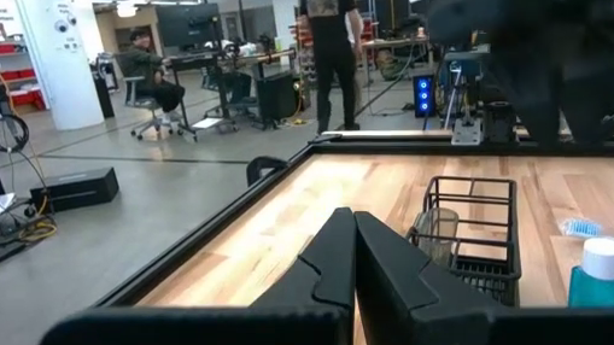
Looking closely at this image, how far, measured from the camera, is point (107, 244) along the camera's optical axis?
82.15 inches

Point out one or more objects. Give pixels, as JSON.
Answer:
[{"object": "station", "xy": [469, 240]}]

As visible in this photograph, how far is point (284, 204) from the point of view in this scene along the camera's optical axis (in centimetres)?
58.3

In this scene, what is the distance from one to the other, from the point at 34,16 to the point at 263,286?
4.601 meters

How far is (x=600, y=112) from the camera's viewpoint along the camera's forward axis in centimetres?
25.8

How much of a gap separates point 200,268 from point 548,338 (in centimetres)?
45.1

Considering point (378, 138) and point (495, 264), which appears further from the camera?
point (378, 138)

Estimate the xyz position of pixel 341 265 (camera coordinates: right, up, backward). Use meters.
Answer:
(0.006, -0.017, -0.073)

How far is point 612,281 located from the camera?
27.1 centimetres

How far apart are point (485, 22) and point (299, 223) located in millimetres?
363

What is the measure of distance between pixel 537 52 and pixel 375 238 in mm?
206

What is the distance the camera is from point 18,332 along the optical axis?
1540 mm

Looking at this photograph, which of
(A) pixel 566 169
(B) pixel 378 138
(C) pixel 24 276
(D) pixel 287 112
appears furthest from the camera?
(D) pixel 287 112

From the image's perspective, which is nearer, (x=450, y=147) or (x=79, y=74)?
(x=450, y=147)

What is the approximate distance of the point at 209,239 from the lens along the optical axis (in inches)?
19.92

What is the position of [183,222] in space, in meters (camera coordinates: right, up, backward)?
(-0.682, -0.276, -2.193)

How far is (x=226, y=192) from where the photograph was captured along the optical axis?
8.219ft

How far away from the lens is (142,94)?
360.8cm
